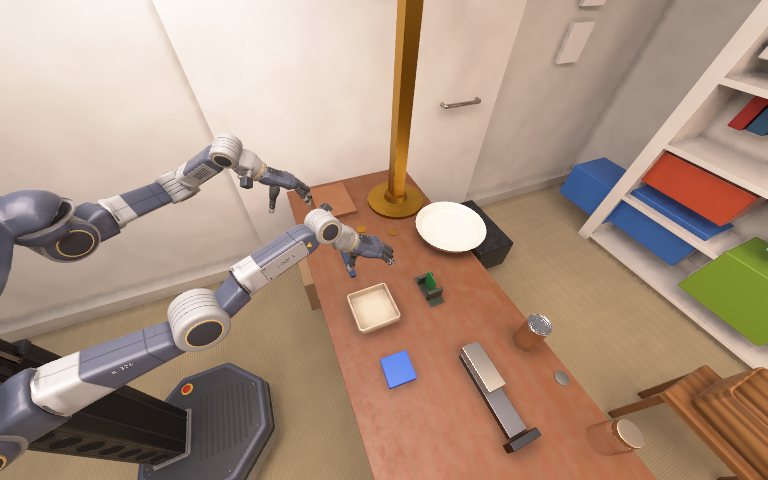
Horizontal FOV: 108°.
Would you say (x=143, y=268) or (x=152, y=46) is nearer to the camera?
(x=152, y=46)

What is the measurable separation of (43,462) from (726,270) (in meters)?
3.689

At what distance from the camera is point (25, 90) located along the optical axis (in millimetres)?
1034

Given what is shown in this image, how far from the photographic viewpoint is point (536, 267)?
2.150 metres

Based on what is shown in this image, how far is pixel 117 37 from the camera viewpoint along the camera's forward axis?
1.033 m

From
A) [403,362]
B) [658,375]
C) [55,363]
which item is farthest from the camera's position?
[658,375]

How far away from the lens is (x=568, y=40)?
1772 mm

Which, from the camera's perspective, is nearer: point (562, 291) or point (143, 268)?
point (143, 268)

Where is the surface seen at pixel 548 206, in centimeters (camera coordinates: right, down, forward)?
(156.1, -31.8, 264.3)

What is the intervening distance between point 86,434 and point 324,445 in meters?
0.942

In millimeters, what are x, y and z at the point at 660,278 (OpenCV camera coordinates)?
(1999, 278, 2014)

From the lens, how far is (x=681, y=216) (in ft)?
5.930

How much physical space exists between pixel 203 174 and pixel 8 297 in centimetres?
184.2

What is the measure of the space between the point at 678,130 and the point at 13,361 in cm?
290.5

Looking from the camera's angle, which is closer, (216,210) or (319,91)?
(319,91)

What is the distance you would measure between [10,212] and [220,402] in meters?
1.068

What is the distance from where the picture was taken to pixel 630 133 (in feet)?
7.681

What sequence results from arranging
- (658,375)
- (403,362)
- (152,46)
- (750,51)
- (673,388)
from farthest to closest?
(658,375) > (750,51) > (673,388) > (152,46) > (403,362)

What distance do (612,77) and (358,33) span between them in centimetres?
218.9

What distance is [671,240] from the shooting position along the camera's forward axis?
6.132 feet

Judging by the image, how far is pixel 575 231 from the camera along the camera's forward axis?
2.427m

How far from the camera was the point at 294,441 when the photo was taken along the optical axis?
1378 mm

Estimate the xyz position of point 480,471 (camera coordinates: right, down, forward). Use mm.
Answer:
(248, 595, 716)
